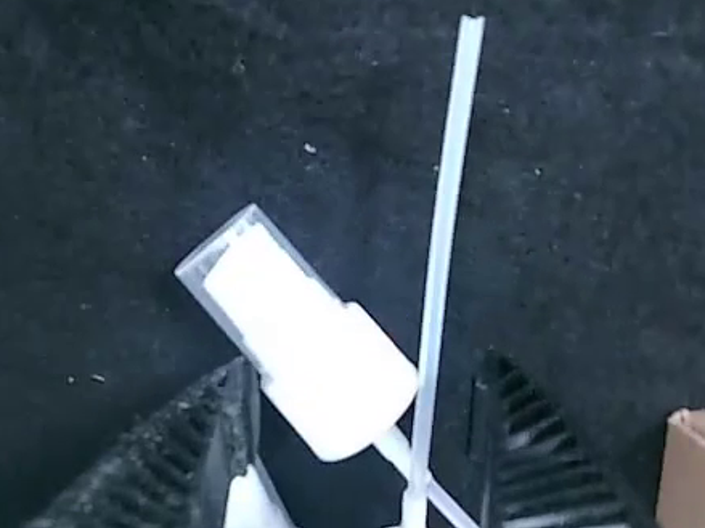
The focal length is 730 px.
### Please determine how far apart the surface at (26,393) and the surface at (599,344) are. [mm]
Around 108 millimetres, point to point.

### Looking from the camera, how much further away is the surface at (400,32) than the surface at (517,514)? [mm]
The gap is 34 millimetres.

### what depth is the surface at (464,477) at
[mm]
146 millimetres from the camera.

### Need the closer of the surface at (599,344) and the surface at (191,71) to the camera.
It's the surface at (191,71).

### Let me know whether the surface at (630,18) is farther from the camera than 70 millimetres. Yes or no?
yes

### Tell me the distance from the camera to the surface at (26,393). [mm]
127 millimetres or so.

### Distance between the surface at (400,32) and the surface at (517,514) please
[mm]
Somewhere around 79 millimetres.

